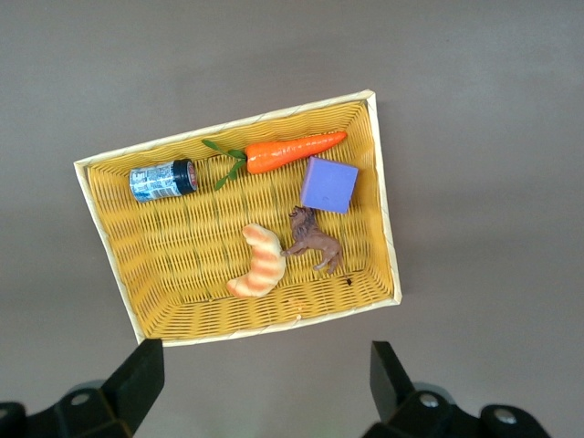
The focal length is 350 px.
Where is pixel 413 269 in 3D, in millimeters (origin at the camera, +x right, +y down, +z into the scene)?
(187, 77, 551)

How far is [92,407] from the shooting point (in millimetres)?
102

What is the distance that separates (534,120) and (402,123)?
190 millimetres

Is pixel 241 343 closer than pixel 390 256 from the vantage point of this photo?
No

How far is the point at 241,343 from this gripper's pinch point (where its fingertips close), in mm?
447

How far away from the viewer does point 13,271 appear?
0.549 meters

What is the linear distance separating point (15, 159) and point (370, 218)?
524 mm

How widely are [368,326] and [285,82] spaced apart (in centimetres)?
39.6

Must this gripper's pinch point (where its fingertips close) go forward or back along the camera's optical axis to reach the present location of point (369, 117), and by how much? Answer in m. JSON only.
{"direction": "forward", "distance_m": 0.275}

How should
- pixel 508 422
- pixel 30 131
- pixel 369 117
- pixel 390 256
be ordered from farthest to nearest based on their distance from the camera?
pixel 30 131 > pixel 390 256 > pixel 369 117 > pixel 508 422

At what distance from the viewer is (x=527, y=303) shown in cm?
56.5

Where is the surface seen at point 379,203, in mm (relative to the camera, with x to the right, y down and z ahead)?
(112, -22, 465)

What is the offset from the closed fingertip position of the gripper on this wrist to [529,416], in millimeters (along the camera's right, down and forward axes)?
(76, -6, -67)

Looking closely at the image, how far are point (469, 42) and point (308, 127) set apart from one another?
0.824ft

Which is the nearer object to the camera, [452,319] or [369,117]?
[369,117]

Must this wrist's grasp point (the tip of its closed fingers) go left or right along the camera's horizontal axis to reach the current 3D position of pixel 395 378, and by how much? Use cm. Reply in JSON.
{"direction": "right", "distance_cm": 4.5}

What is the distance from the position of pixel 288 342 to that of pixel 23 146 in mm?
498

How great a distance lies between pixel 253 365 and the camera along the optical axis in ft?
1.935

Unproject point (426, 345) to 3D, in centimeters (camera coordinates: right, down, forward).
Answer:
(21.9, 20.7, 58.1)

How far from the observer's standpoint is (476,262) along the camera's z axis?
0.549m

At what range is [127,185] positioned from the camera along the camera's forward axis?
510 mm

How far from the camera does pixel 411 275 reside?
55.3 centimetres

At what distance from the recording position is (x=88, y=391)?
109 millimetres

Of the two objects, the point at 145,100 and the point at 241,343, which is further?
the point at 241,343

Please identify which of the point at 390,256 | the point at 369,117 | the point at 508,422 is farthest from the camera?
the point at 390,256

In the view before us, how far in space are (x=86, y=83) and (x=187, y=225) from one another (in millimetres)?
242

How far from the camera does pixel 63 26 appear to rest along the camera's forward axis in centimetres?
47.2
